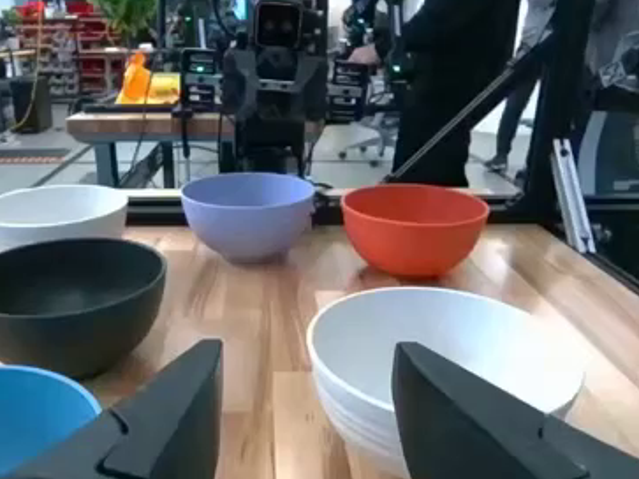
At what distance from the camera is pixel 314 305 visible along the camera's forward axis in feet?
1.734

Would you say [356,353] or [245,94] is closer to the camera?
[356,353]

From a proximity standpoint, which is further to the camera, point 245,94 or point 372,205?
point 372,205

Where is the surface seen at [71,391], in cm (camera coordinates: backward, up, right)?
(-27.1, -7.6, -12.4)

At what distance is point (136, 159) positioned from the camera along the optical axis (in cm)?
171.3

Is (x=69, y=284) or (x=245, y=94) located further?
(x=245, y=94)

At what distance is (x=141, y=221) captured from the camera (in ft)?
2.392

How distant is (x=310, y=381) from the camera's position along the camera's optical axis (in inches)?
16.15

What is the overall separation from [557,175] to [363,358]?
47.2cm

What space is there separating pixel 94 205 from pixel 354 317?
341 millimetres

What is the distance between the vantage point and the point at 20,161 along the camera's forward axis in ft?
13.740

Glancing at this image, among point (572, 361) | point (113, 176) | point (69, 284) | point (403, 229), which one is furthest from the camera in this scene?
point (113, 176)

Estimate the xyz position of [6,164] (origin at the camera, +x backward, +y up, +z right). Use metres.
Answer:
(-4.148, 0.571, -2.379)

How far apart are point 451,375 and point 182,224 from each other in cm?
67.5

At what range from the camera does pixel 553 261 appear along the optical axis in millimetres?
653

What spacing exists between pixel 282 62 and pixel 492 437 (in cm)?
53.3

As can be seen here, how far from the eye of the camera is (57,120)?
15.982 ft

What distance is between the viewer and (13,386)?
28.3 cm

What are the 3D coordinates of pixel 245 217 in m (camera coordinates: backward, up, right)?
(-0.562, 0.021, -0.074)

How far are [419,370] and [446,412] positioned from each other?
1.0 cm

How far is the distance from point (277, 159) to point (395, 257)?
25.0 cm

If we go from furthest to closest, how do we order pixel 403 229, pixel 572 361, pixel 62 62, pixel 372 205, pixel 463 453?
pixel 62 62
pixel 372 205
pixel 403 229
pixel 572 361
pixel 463 453

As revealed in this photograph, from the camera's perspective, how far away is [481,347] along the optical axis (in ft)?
1.260
